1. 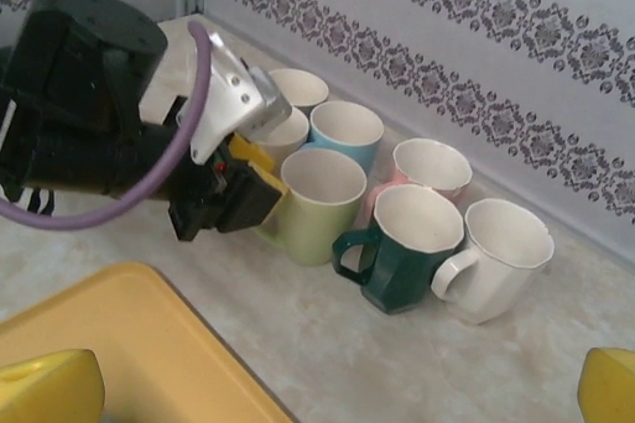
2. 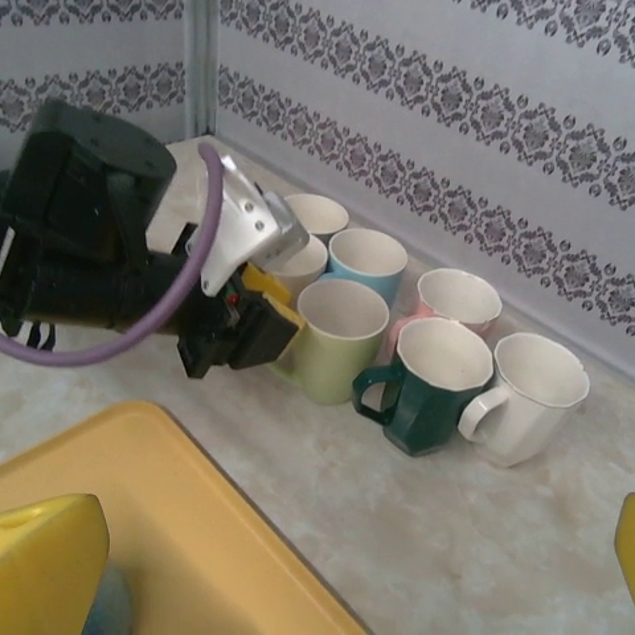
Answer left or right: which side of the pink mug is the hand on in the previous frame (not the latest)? left
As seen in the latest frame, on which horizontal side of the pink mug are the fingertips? left
